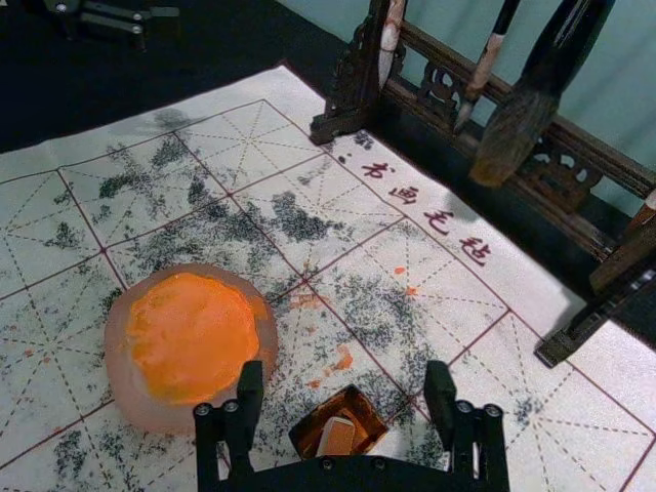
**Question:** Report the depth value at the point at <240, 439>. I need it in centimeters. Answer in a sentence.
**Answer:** Looking through the camera, the point at <240, 439> is about 12.5 cm away.

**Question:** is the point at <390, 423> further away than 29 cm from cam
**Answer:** Nope

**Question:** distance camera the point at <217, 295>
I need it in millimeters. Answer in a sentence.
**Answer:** The distance between the lens and the point at <217, 295> is 243 mm.

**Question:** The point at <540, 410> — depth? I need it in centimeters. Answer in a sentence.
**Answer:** The distance from the camera to the point at <540, 410> is 23.1 cm.

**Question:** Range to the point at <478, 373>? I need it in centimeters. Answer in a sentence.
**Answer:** The distance between the lens and the point at <478, 373> is 24.1 cm.

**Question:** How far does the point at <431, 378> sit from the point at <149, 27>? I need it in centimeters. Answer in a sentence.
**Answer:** The point at <149, 27> and the point at <431, 378> sit about 27.2 cm from each other.

